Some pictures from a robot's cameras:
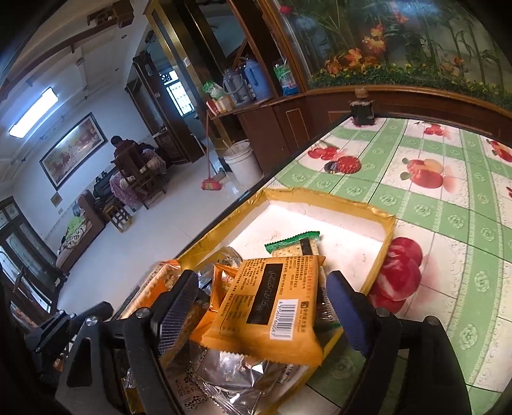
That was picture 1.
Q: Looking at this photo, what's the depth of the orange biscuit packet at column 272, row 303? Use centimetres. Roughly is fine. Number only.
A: 12
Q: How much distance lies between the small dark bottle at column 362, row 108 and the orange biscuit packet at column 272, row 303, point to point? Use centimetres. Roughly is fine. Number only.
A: 47
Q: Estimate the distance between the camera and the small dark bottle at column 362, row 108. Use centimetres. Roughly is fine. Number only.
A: 37
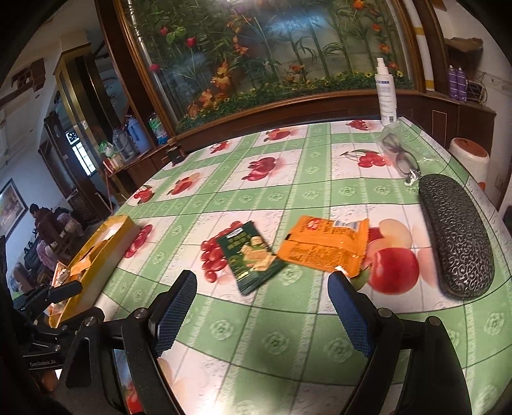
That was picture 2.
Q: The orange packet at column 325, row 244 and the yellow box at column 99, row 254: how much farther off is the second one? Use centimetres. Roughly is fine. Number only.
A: 7
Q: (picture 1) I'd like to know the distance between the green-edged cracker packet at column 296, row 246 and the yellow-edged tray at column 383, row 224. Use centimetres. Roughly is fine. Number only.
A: 9
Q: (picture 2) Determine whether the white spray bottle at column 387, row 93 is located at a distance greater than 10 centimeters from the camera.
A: Yes.
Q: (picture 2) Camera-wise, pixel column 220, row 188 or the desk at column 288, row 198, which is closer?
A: desk at column 288, row 198
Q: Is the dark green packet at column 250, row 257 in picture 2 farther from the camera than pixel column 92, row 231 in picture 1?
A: No.
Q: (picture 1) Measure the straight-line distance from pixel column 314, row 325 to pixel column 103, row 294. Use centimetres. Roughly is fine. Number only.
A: 250
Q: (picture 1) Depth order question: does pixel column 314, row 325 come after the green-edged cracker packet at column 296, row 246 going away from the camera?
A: No.
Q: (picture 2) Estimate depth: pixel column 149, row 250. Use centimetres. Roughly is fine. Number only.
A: 29
